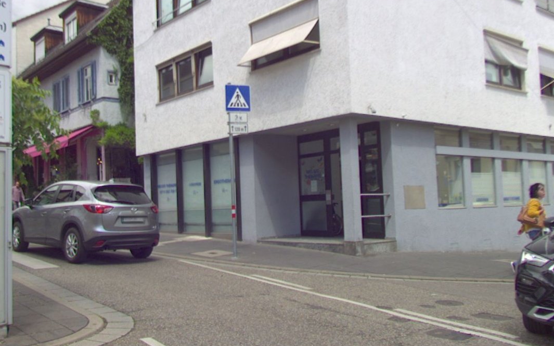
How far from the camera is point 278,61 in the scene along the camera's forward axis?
41.1ft

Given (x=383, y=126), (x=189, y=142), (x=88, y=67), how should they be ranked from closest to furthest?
(x=383, y=126)
(x=189, y=142)
(x=88, y=67)

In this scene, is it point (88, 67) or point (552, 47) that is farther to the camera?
point (88, 67)

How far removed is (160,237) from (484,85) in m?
9.72

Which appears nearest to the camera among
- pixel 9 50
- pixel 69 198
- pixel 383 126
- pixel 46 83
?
pixel 9 50

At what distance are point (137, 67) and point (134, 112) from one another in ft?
4.90

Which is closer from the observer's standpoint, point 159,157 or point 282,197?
point 282,197

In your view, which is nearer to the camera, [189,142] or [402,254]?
[402,254]

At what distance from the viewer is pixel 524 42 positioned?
1642cm

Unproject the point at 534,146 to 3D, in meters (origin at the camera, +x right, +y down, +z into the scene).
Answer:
(8.06, -0.81, 17.78)

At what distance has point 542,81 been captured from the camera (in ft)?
56.8

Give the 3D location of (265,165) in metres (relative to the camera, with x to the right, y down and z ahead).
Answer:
(-0.33, -0.19, 13.87)

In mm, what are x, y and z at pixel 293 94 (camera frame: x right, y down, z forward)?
(348, -1744, 12131)

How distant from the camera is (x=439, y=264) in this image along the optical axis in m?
10.2

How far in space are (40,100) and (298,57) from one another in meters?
6.96

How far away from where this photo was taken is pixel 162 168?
16770 millimetres

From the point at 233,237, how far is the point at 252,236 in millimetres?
601

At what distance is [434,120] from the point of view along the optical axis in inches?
535

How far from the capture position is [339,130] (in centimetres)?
1361

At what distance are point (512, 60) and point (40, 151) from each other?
1471 centimetres

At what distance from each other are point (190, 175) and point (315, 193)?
3.95 m

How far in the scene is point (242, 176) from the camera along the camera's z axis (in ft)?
44.9

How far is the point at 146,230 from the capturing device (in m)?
9.74
